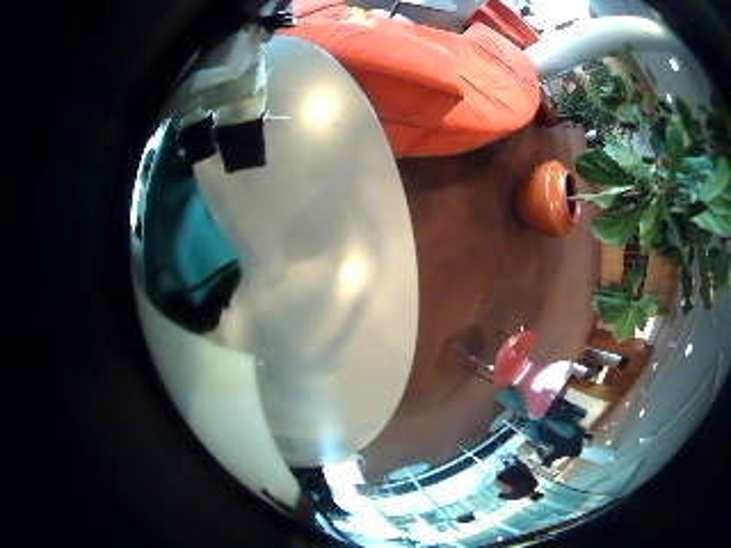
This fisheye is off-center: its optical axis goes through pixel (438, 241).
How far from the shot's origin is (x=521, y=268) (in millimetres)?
1649

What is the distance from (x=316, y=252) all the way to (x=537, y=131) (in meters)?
2.759

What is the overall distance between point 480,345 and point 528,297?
80.1 centimetres

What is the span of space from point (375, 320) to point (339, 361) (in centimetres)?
7.3

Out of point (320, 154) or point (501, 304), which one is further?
point (501, 304)

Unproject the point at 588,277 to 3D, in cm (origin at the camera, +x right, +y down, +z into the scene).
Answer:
(345.0, 83.5, 309.5)

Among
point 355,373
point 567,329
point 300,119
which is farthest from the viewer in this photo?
point 567,329

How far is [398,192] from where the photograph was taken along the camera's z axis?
201mm

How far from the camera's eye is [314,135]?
5.73 inches

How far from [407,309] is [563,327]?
3551 mm

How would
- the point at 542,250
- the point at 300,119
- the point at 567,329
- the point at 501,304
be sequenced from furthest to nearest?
the point at 567,329
the point at 542,250
the point at 501,304
the point at 300,119

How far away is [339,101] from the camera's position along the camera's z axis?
0.154m

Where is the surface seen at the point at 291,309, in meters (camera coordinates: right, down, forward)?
(-0.158, 0.073, 0.140)

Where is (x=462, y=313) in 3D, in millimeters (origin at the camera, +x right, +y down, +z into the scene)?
(188, 566, 1264)

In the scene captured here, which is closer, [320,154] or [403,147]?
[320,154]

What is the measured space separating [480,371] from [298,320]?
1.822m

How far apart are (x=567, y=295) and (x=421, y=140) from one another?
3.173 metres

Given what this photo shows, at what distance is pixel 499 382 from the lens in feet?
3.119

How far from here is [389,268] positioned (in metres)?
0.199

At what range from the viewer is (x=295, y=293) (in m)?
0.144

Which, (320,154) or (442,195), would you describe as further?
(442,195)

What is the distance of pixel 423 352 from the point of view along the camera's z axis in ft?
3.620

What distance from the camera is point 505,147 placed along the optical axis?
1.487m
